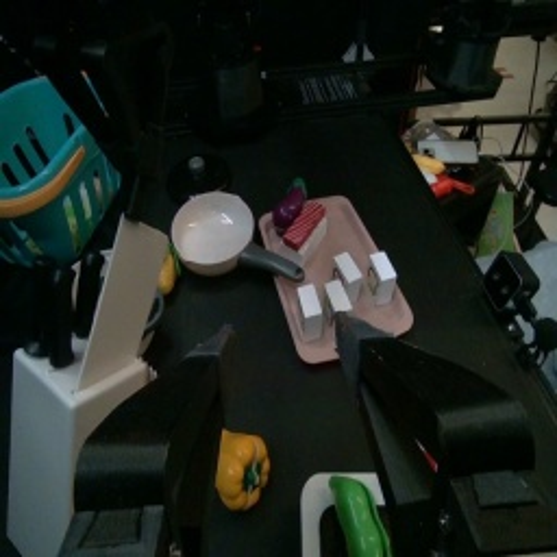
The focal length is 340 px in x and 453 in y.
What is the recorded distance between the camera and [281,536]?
30.4 centimetres

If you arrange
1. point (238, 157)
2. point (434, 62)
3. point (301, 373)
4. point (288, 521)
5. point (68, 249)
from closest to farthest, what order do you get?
1. point (288, 521)
2. point (301, 373)
3. point (68, 249)
4. point (238, 157)
5. point (434, 62)

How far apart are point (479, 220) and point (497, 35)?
41.2cm

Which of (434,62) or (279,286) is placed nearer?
(279,286)

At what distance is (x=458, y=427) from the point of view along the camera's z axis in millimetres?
72

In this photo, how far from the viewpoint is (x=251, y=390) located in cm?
38.2

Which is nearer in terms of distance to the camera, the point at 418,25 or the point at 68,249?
the point at 68,249

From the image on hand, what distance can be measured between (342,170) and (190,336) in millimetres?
360

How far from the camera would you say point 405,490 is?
0.102 meters

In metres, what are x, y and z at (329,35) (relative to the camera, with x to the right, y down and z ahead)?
(0.126, -0.462, 0.851)

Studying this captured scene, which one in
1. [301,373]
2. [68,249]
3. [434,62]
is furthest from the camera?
[434,62]

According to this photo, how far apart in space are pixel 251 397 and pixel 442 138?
0.855 m

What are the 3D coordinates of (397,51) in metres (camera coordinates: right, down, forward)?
(0.307, -0.450, 0.882)

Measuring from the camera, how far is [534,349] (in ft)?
1.297

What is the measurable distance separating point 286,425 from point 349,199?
0.325 meters

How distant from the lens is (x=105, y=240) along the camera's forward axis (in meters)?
0.542

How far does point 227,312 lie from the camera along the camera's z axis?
0.443 metres

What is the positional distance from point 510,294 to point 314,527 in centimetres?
30.8

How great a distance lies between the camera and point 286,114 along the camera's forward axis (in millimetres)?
722

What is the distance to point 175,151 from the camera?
2.216ft

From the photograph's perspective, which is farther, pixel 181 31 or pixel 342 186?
pixel 181 31

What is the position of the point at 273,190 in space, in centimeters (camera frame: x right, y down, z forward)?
(-1.1, -11.8, 59.1)

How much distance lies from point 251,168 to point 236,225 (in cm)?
14.5
